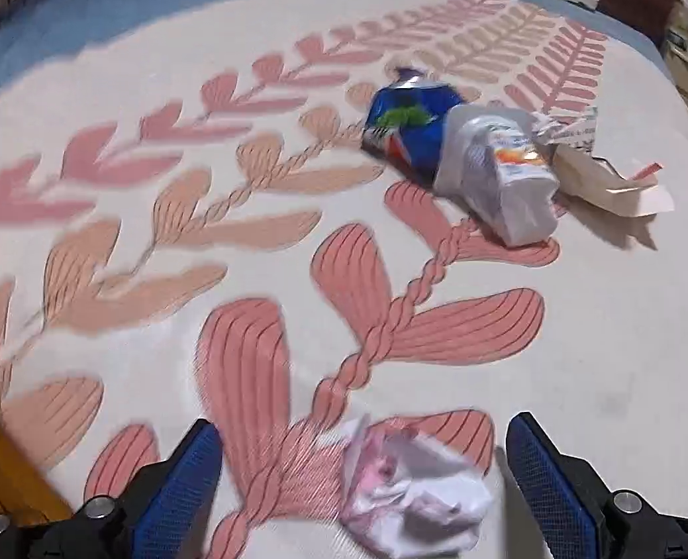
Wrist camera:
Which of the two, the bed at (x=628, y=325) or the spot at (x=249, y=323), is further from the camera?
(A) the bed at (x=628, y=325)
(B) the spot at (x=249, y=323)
A
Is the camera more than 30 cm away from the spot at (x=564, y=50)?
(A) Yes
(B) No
A
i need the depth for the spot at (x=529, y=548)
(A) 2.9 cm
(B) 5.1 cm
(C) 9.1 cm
C
